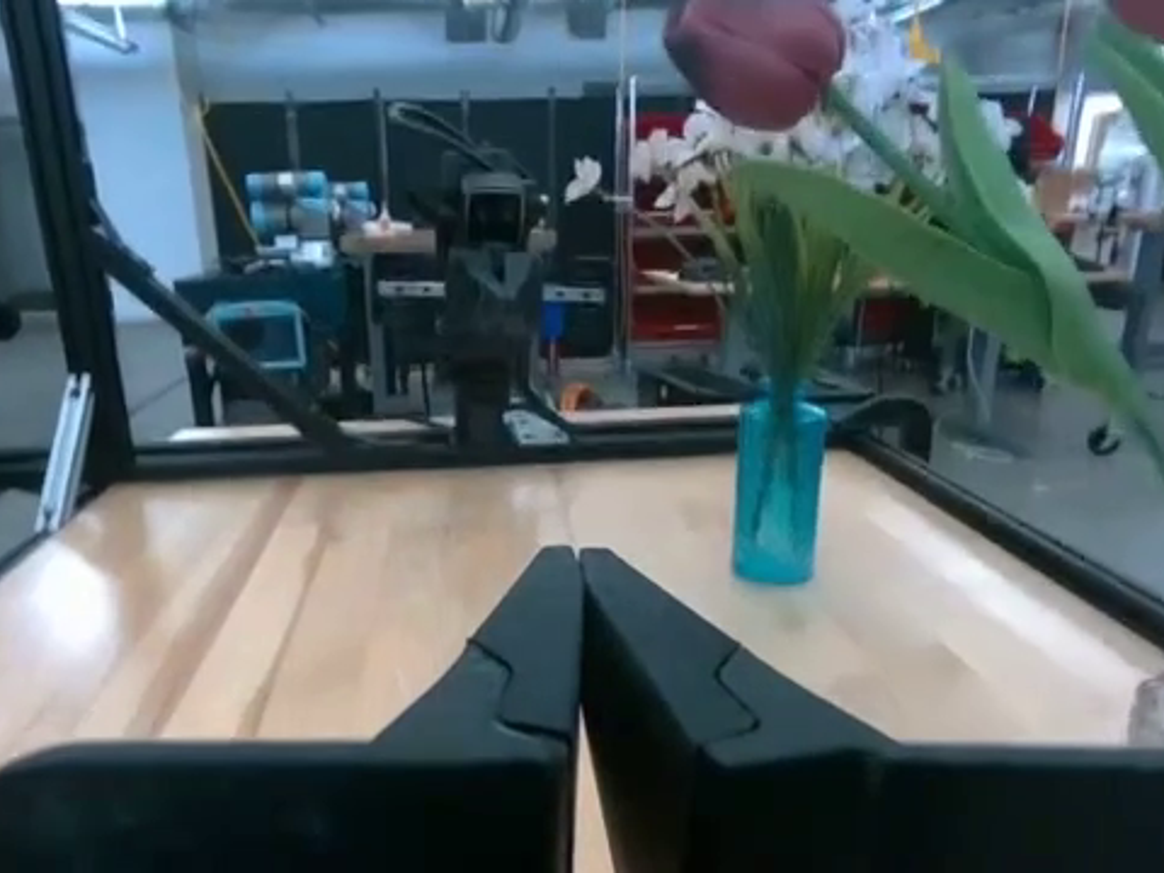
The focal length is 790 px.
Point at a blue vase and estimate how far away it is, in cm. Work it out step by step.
Pixel: (779, 469)
Opposite edges: (771, 583), (785, 404)
Span in the image = √((785 − 771)² + (583 − 404)²) = 180 px
Actual span ≈ 11.8 cm
Distance from the camera = focal length × actual span / span in the image = 790 × 11.8 / 180 = 51.8 cm
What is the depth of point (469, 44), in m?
4.47
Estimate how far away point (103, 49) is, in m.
4.67
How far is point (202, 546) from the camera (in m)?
0.60
